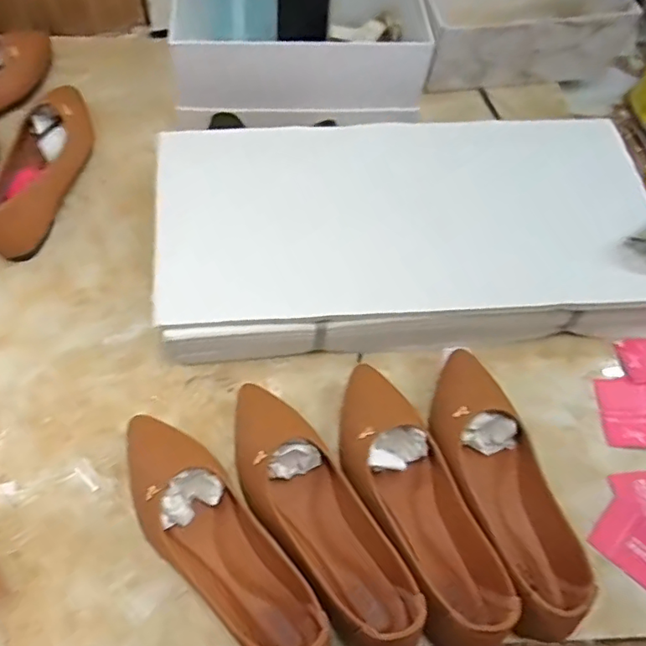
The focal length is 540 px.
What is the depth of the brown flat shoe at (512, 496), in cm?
48.6
